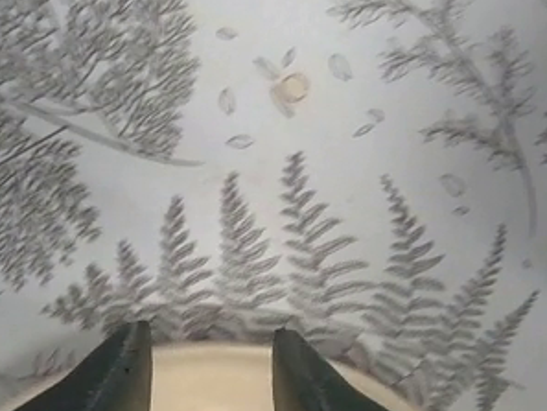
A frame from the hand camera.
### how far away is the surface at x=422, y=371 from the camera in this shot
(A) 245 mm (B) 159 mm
A

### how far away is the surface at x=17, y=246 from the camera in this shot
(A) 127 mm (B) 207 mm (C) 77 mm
B

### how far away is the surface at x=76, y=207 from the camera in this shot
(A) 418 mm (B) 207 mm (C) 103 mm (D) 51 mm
B

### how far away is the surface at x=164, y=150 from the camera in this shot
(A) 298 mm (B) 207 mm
B

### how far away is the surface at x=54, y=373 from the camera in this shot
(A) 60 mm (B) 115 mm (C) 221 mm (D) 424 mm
C

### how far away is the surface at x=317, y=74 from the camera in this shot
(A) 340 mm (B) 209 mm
B

